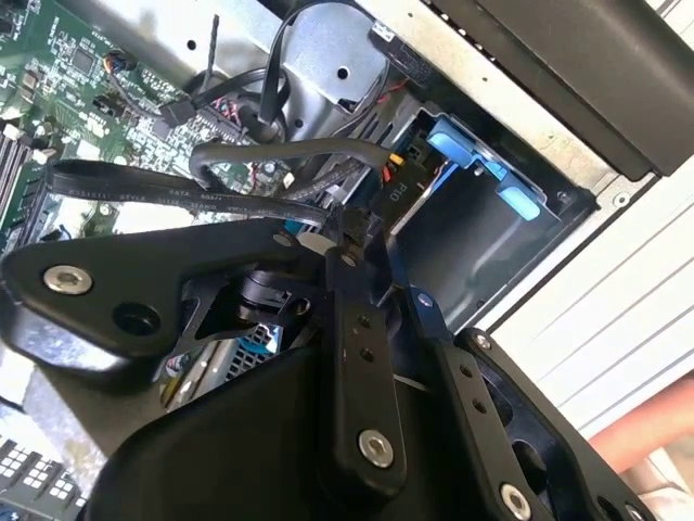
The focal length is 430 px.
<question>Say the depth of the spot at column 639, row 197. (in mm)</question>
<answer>The estimated depth of the spot at column 639, row 197 from the camera is 141 millimeters.</answer>
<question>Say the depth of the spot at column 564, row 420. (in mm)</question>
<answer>The estimated depth of the spot at column 564, row 420 from the camera is 95 millimeters.</answer>
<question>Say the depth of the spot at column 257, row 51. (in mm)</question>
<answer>The estimated depth of the spot at column 257, row 51 from the camera is 271 millimeters.</answer>
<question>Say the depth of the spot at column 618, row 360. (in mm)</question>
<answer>The estimated depth of the spot at column 618, row 360 from the camera is 370 millimeters.</answer>
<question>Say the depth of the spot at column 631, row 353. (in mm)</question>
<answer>The estimated depth of the spot at column 631, row 353 from the camera is 366 millimeters.</answer>
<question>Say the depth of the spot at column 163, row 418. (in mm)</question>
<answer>The estimated depth of the spot at column 163, row 418 from the camera is 62 millimeters.</answer>
